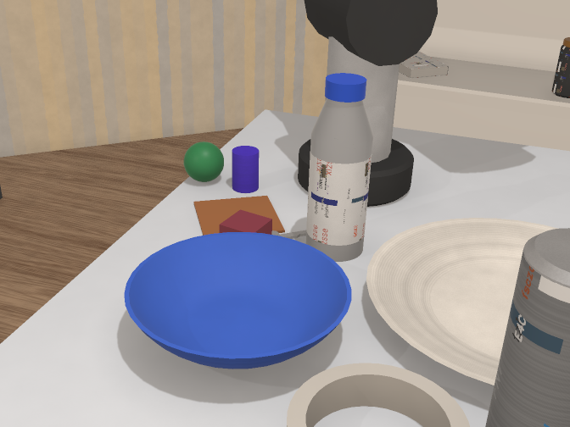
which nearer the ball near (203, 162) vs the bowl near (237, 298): bowl
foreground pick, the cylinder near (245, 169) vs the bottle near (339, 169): bottle
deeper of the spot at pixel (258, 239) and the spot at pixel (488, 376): spot at pixel (258, 239)
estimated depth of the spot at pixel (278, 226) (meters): 0.60
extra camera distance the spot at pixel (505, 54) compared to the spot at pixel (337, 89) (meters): 1.53
